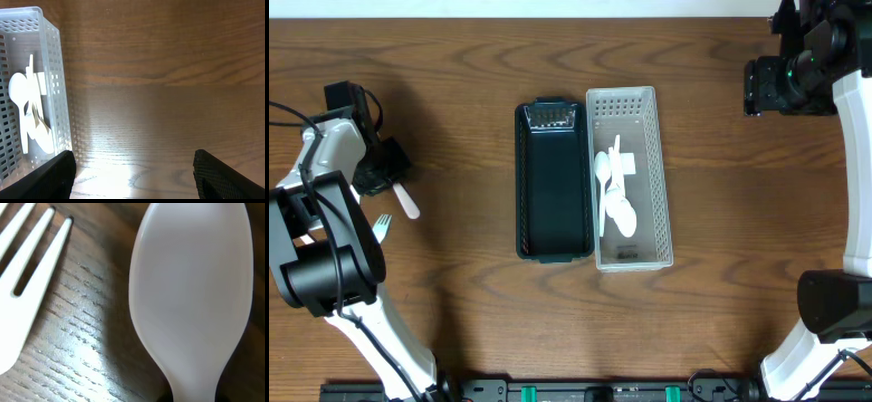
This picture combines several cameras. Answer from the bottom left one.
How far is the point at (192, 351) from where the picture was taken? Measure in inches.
Estimated at 3.2 inches.
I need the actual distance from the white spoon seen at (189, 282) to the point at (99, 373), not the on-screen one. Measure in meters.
It's about 0.044 meters.
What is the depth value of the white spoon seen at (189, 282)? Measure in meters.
I'd estimate 0.076 meters.
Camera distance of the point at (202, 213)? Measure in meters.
The point at (202, 213) sits about 0.071 meters away.
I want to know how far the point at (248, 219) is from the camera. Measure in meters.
It's 0.075 meters away.
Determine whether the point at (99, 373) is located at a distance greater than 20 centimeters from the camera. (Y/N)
N
